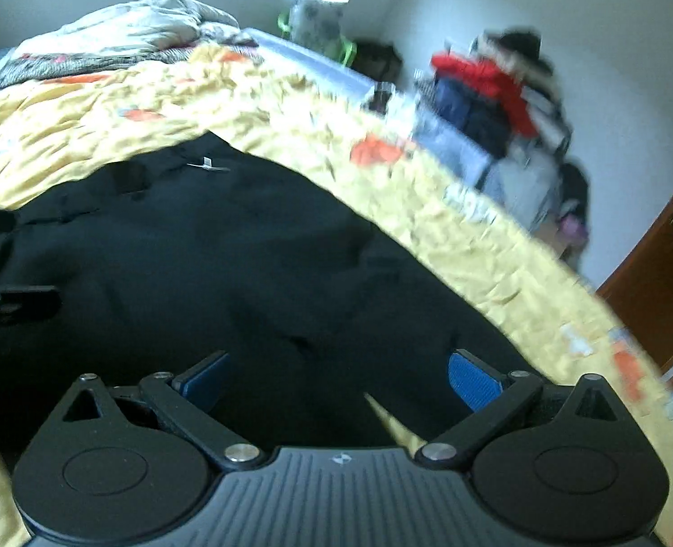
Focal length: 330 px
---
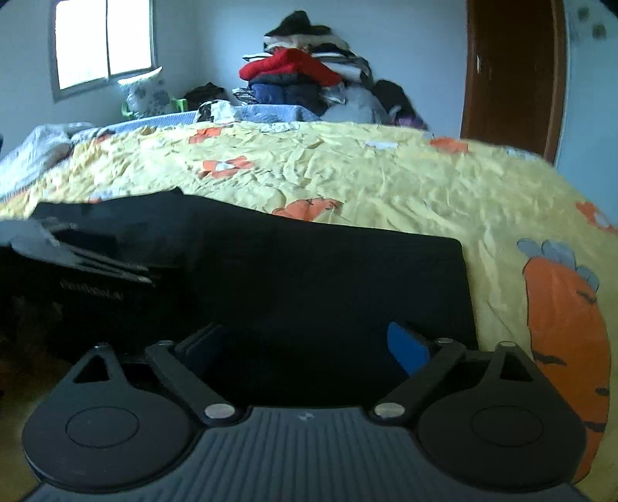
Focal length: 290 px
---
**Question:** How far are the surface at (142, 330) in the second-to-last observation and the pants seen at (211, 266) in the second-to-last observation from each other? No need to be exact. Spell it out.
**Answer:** Seven centimetres

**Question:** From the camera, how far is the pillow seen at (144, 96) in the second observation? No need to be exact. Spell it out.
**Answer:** One hundred seventy-nine centimetres

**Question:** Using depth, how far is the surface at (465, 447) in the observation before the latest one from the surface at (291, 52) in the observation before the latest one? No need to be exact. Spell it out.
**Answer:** One hundred forty-three centimetres

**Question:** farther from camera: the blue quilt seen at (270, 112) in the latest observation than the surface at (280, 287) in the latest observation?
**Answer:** Yep

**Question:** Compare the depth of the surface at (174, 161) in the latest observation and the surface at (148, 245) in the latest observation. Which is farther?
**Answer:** The surface at (174, 161) in the latest observation

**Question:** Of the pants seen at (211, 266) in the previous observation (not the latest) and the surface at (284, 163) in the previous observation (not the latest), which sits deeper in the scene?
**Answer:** The surface at (284, 163) in the previous observation (not the latest)

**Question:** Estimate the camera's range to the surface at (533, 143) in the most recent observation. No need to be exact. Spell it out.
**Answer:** One hundred sixty-three centimetres

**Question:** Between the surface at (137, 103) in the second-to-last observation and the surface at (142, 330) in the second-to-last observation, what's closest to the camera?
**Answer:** The surface at (142, 330) in the second-to-last observation

